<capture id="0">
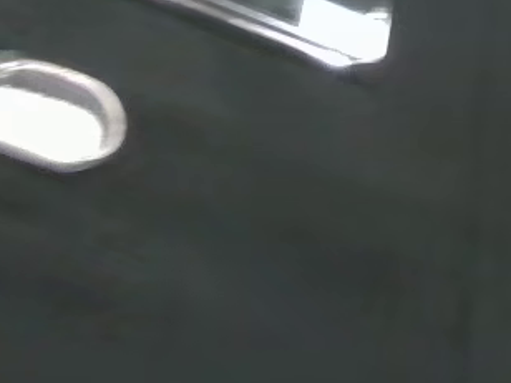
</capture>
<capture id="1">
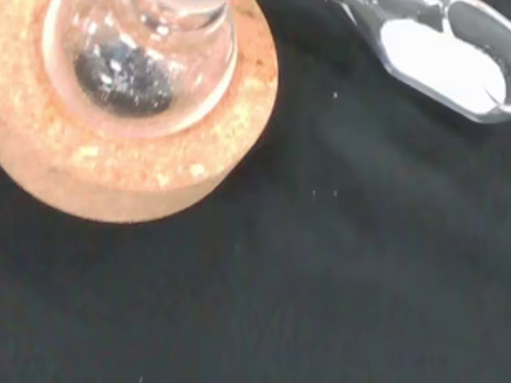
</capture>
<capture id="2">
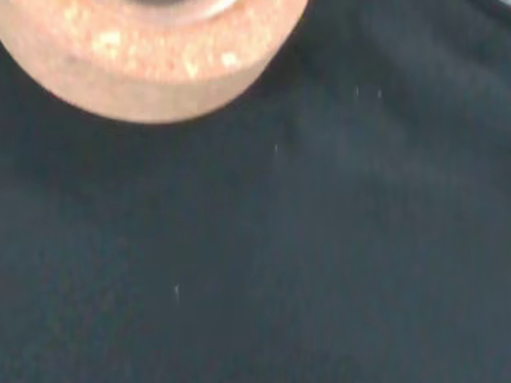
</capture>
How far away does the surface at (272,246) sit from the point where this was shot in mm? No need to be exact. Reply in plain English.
About 263 mm from the camera.

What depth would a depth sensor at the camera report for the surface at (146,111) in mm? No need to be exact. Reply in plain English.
The surface at (146,111) sits about 255 mm away.

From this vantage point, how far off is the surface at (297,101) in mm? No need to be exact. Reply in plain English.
Approximately 277 mm.

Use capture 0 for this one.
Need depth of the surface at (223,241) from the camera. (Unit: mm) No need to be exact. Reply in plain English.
Maybe 405 mm.

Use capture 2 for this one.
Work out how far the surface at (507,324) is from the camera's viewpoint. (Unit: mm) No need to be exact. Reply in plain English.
276 mm.

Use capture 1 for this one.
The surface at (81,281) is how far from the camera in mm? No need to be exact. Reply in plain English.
It's about 281 mm away.

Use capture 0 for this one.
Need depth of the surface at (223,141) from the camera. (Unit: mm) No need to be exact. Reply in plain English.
The camera is 422 mm from the surface at (223,141).

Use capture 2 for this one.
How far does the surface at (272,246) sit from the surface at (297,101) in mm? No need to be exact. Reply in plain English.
Roughly 41 mm.

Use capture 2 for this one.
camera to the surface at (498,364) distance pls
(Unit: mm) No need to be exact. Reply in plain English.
I'd estimate 272 mm.

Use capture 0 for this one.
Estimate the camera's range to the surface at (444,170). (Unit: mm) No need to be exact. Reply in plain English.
I'd say 455 mm.

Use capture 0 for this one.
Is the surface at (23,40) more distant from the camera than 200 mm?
Yes

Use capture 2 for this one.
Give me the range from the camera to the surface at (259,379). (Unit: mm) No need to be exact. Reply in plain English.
Depth: 253 mm.

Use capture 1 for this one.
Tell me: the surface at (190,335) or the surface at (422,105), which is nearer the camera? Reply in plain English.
The closer one is the surface at (190,335).

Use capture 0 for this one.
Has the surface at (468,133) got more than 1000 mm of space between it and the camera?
No

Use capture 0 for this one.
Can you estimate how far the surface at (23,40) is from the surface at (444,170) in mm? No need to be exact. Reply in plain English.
The distance is about 188 mm.

